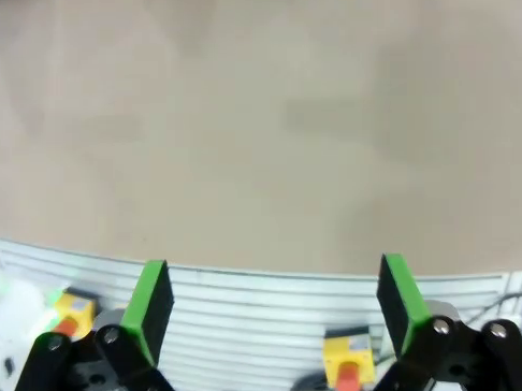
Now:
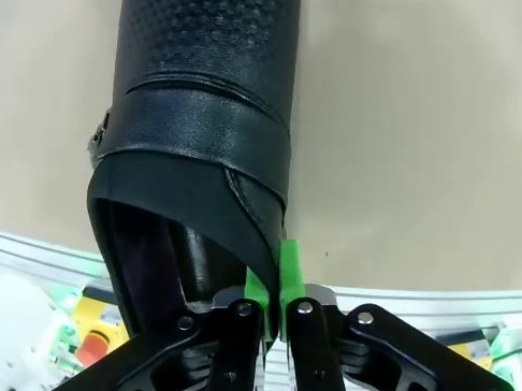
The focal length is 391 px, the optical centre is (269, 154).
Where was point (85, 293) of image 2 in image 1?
[65, 291]
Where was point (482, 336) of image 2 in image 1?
[366, 332]
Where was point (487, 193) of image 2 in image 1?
[223, 199]
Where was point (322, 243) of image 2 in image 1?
[139, 233]
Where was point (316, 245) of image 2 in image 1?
[136, 234]
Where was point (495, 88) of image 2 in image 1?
[201, 131]
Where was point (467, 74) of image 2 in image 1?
[180, 126]
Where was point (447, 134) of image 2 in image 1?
[180, 163]
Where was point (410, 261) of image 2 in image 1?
[193, 246]
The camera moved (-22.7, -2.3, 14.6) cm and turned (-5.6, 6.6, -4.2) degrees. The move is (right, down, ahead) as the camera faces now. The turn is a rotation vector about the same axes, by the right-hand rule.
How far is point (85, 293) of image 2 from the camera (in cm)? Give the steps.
Match in image 1: (65, 291)
Lens distortion: too large to triangulate
Estimated depth ≈ 47.4 cm
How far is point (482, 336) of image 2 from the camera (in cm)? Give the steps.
Match in image 1: (366, 332)
Lens distortion: too large to triangulate
Estimated depth ≈ 44.3 cm
